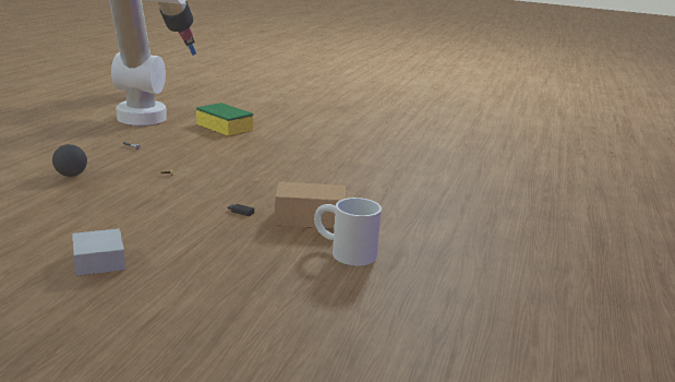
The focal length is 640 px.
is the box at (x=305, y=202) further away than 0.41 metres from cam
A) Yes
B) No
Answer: A)
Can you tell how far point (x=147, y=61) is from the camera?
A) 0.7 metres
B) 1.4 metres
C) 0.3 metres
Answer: B)
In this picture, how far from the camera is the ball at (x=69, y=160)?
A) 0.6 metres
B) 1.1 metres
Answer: B)
